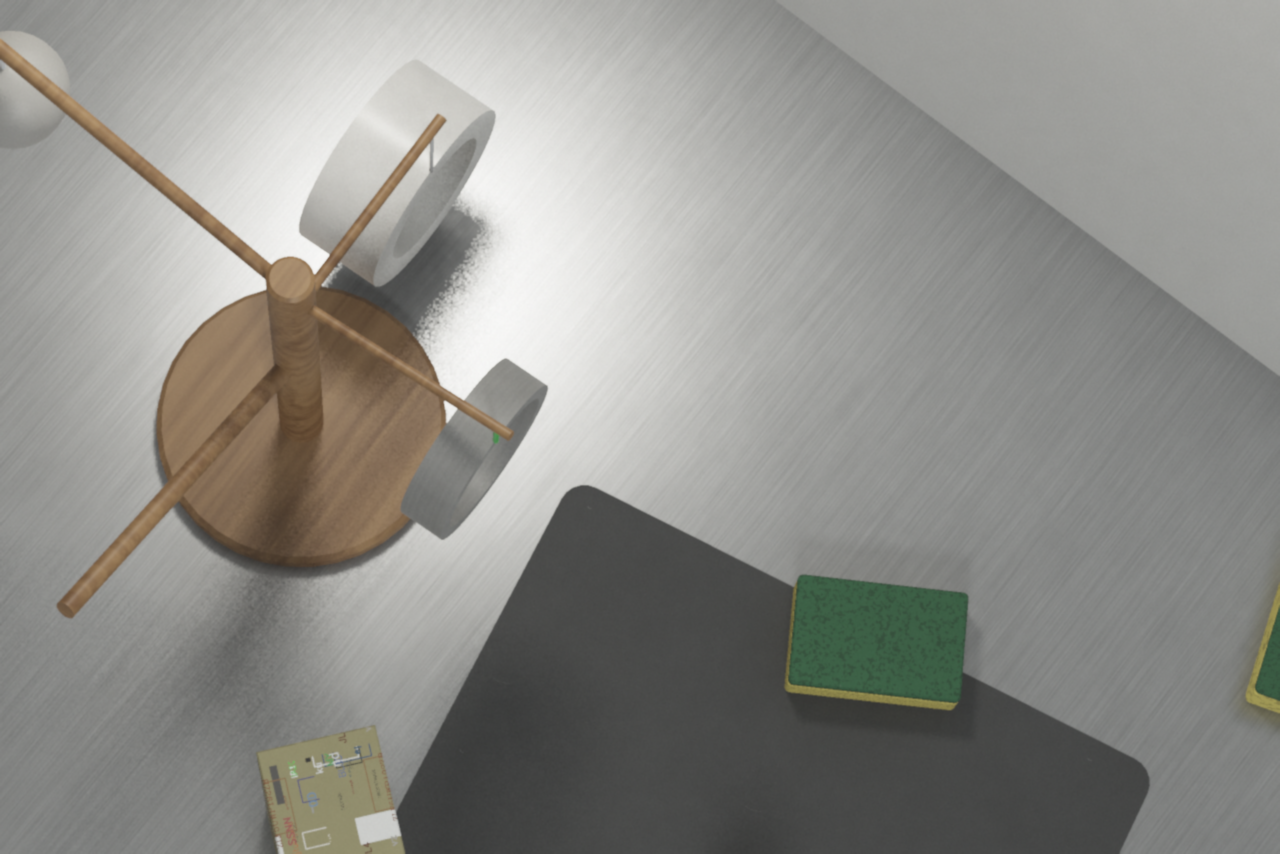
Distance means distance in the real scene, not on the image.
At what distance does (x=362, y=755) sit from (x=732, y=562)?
289 millimetres

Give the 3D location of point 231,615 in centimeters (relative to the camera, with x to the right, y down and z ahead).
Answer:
(-21.8, 10.1, 207.4)

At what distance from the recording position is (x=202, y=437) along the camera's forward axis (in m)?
2.085

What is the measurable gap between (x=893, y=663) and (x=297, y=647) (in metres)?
0.317

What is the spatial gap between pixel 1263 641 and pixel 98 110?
0.700 metres

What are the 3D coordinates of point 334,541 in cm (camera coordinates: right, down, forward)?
(-16.3, 6.1, 207.4)

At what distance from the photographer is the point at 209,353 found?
6.882 ft

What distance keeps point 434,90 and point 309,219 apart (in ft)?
0.305

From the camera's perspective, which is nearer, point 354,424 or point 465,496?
point 465,496

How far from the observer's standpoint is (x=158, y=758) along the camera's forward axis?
2.051m

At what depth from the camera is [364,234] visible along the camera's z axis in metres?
1.999

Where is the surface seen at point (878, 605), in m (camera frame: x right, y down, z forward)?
(0.127, 0.095, 2.072)

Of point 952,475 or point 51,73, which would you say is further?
point 952,475

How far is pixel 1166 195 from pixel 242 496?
516 mm

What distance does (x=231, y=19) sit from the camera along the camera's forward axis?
7.101 feet

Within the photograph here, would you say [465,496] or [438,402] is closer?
[465,496]

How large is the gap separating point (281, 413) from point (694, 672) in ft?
0.855

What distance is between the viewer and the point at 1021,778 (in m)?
2.077

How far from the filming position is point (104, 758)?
6.725 feet

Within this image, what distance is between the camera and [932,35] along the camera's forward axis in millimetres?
2081

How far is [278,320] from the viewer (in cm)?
187.8
